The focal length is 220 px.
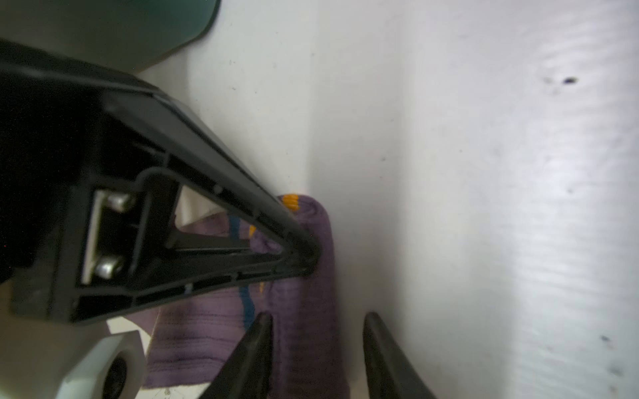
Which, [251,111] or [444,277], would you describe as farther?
[251,111]

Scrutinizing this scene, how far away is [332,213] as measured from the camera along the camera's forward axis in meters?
0.10

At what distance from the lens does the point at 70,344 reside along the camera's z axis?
8.7 centimetres

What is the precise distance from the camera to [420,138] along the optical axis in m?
0.08

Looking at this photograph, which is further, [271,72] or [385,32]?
[271,72]

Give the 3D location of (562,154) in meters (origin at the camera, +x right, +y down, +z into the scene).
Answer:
(0.071, -0.012, 0.065)

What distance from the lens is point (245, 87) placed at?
0.12 m

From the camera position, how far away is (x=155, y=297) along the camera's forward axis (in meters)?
0.07

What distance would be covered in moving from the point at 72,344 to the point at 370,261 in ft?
0.41

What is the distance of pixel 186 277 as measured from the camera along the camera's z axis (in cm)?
7.4

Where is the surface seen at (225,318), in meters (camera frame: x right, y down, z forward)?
(-0.055, 0.066, 0.131)

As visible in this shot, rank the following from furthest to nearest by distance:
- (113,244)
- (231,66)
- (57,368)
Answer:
(231,66), (57,368), (113,244)

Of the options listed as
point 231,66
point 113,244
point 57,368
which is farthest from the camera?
point 231,66

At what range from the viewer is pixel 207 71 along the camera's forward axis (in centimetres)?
13.9

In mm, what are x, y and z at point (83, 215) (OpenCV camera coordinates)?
(-53, 4, 50)

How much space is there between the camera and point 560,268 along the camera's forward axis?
6.7 cm

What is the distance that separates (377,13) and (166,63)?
0.15 metres

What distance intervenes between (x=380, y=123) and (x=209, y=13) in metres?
0.12

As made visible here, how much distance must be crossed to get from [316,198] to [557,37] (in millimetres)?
93

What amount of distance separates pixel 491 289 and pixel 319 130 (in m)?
0.09

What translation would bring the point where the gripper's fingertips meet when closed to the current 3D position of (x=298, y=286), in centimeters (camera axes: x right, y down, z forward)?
(-0.8, -1.6, 0.3)

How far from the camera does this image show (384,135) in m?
0.09

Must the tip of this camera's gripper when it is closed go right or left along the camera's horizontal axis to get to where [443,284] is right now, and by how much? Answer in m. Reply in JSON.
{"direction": "right", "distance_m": 0.047}

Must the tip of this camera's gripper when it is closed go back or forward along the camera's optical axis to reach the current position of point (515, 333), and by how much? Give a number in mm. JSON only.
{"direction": "back", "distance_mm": 20}

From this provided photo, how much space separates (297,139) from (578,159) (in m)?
0.10

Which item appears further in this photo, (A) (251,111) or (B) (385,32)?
(A) (251,111)

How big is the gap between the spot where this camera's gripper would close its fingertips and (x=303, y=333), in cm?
0.7
